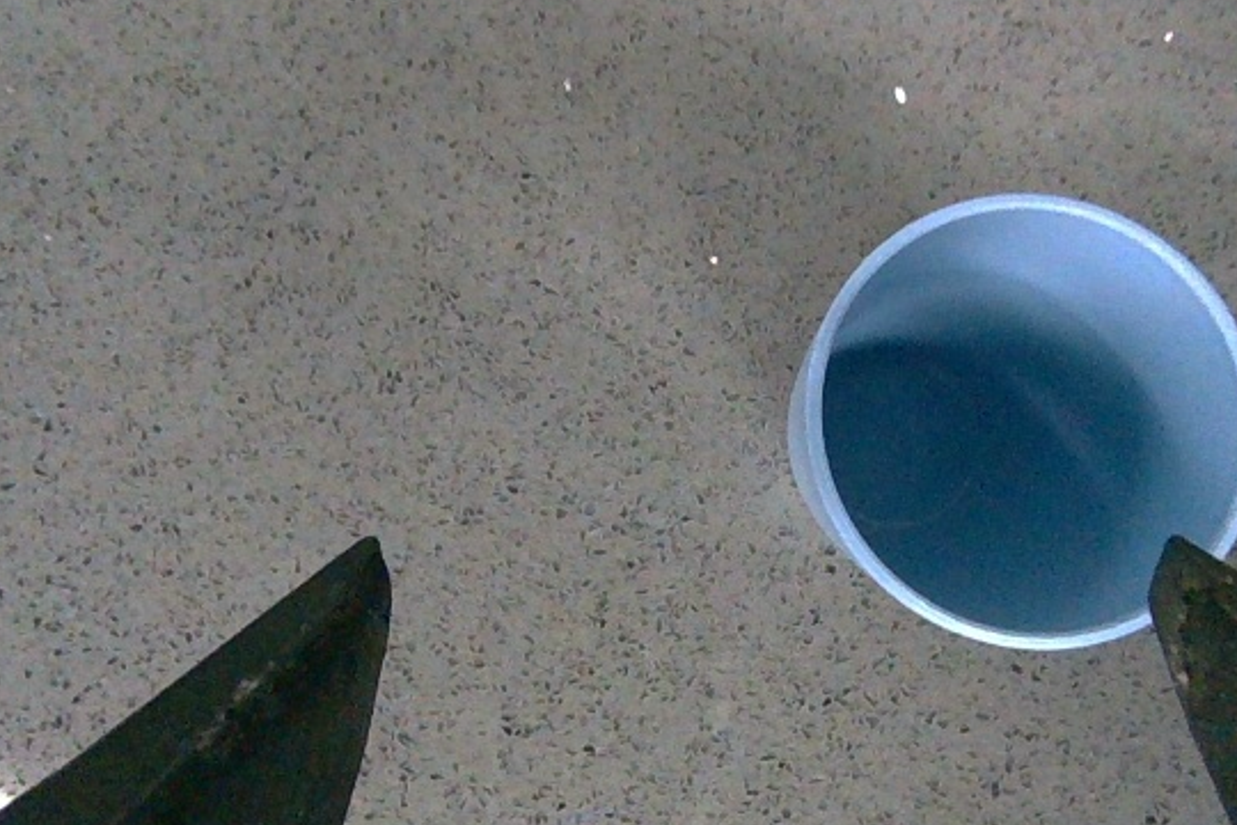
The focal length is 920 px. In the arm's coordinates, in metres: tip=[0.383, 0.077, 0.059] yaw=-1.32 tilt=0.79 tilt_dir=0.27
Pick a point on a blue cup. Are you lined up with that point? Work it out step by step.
Blue cup: pixel (1025, 406)
Where the gripper would land, going straight down: (706, 604)
Error right in the image ≈ 0.082 m
Error up in the image ≈ 0.051 m
Image right, in the arm's axes = (cos(yaw), sin(yaw)) = (cos(-1.32), sin(-1.32)) = (0.248, -0.969)
Image up, in the arm's axes = (-sin(yaw), cos(yaw)) = (0.969, 0.248)
Move = error right * image right + error up * image up = 0.082 * (0.248, -0.969) + 0.051 * (0.969, 0.248) = (0.070, -0.067) m
Target = tip + move = (0.383, 0.077) + (0.070, -0.067) = (0.453, 0.010) m
Length of the move = sqrt(0.070^2 + (-0.067)^2) = 0.097 m
Lined up (within 0.02 m)? 0.097 >= 0.02, so no
